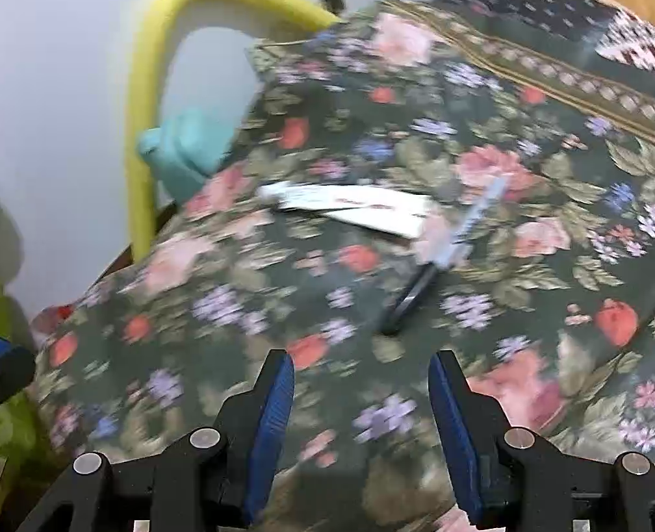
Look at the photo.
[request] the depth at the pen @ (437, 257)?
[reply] about 23.3 centimeters
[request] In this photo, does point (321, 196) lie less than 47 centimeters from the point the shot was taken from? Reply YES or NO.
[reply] YES
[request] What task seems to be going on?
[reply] The gripper seems to be reaching to pick up a small item from the floral fabric.
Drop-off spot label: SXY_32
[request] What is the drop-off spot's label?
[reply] SXY_32
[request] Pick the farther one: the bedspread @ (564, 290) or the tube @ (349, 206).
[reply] the tube
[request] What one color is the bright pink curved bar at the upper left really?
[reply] Yellow
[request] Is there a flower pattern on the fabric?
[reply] Yes, there is.
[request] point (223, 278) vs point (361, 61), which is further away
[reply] point (361, 61)
